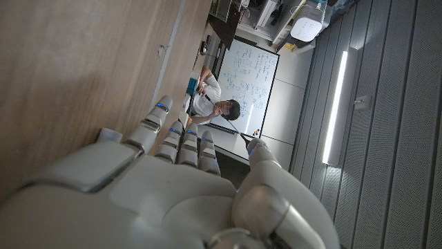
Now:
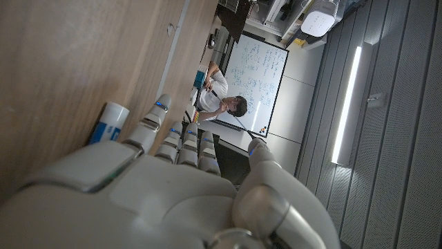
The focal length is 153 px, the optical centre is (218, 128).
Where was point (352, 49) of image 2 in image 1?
[339, 53]
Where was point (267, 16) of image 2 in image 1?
[258, 22]
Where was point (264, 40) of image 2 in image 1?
[255, 44]
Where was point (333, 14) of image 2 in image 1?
[320, 20]
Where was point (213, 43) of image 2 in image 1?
[204, 50]
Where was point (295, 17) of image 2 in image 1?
[285, 23]
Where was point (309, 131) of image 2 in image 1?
[301, 133]
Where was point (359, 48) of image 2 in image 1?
[345, 52]
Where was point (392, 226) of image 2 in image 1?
[380, 223]
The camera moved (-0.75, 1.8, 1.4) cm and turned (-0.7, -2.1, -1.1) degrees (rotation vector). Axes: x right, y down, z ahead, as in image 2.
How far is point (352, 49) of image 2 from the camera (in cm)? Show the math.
Match in image 1: (339, 53)
Lens distortion: small, but non-square pixels can throw off triangulation
Estimated depth ≈ 185.6 cm
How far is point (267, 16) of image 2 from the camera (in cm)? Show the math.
Match in image 1: (258, 22)
Lens distortion: small, but non-square pixels can throw off triangulation
Estimated depth ≈ 211.2 cm
